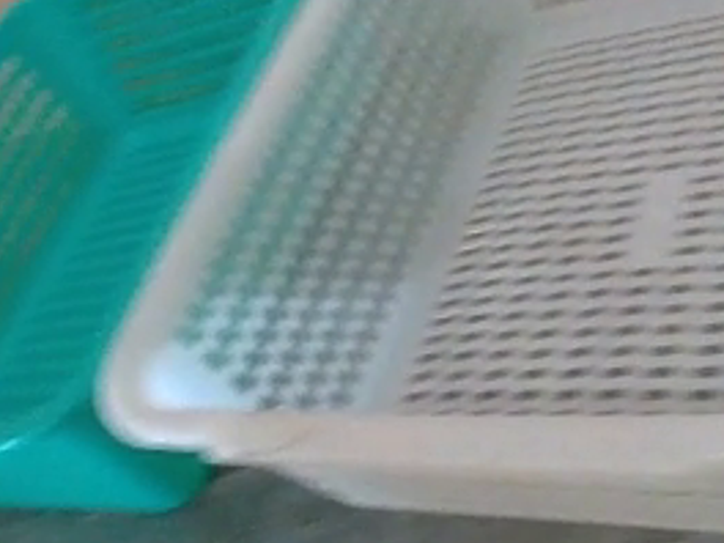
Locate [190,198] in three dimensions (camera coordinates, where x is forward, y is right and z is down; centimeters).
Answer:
(40.0, -6.4, -2.6)

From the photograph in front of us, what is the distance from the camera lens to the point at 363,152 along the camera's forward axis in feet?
1.50

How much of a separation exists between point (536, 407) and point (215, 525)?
0.464ft

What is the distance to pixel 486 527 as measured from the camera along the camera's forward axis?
14.56 inches

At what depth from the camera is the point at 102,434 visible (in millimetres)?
379

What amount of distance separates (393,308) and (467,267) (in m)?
0.04

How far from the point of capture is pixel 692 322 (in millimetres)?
383

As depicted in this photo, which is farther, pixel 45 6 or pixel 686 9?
pixel 45 6

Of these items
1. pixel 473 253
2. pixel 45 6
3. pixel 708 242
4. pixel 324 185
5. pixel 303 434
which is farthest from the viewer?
pixel 45 6

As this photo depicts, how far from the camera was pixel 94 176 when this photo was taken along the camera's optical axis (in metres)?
0.68

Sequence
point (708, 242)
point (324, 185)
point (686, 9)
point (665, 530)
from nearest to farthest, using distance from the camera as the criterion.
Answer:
point (665, 530) → point (708, 242) → point (324, 185) → point (686, 9)

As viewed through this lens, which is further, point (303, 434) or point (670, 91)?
point (670, 91)

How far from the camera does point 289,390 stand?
39.8cm

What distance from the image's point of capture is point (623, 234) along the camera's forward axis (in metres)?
0.43

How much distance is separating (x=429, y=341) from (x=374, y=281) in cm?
3.4

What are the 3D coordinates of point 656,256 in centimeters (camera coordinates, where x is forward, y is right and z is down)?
(41.2, 11.1, -0.5)

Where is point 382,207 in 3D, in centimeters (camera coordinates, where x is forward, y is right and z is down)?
(45.8, 0.8, -2.6)

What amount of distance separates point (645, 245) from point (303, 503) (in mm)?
166

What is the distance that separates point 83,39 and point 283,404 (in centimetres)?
36.6

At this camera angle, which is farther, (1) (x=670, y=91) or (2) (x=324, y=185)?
(1) (x=670, y=91)

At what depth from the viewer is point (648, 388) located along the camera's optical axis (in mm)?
372

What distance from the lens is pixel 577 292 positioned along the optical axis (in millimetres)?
419

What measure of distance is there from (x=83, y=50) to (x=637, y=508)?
0.49 metres
